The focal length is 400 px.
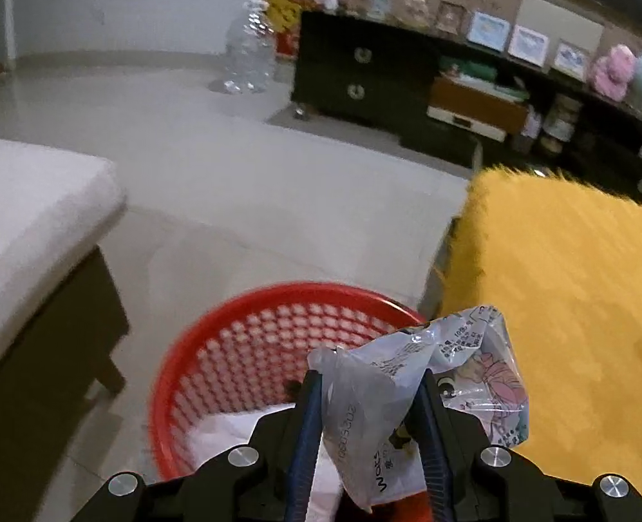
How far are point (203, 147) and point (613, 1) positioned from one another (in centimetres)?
165.9

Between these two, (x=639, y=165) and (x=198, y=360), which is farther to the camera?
(x=639, y=165)

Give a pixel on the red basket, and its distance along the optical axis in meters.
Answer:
(236, 348), 0.304 meters

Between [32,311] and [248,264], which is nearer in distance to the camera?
[32,311]

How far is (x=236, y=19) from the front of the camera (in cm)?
152.8

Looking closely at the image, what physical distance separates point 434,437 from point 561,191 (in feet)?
1.85

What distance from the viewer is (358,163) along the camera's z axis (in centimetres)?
128.5

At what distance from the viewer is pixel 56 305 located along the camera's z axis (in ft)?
1.26

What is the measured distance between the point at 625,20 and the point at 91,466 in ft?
7.20

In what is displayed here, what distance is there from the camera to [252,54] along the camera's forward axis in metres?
1.58

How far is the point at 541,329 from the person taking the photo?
1.016 feet

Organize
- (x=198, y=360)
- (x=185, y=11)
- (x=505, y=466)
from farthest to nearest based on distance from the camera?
(x=185, y=11), (x=198, y=360), (x=505, y=466)

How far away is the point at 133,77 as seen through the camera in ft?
5.98

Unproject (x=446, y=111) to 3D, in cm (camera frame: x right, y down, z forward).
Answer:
(43.9, -54.7, 131.5)

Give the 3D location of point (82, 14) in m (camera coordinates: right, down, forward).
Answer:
(-1.622, -1.635, 1.904)

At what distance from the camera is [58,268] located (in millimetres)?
350

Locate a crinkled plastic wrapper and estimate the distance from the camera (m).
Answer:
(397, 393), 0.100 m

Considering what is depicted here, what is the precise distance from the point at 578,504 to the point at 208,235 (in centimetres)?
96.9

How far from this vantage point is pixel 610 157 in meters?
1.07
